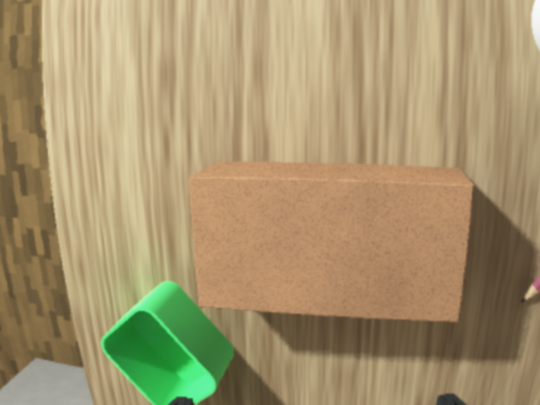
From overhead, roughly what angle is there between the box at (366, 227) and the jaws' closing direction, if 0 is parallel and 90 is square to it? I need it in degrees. Around 1°.
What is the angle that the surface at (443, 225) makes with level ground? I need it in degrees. Around 0°.
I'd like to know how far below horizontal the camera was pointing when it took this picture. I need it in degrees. Around 71°.
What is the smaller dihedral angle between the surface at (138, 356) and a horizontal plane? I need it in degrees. Around 90°.
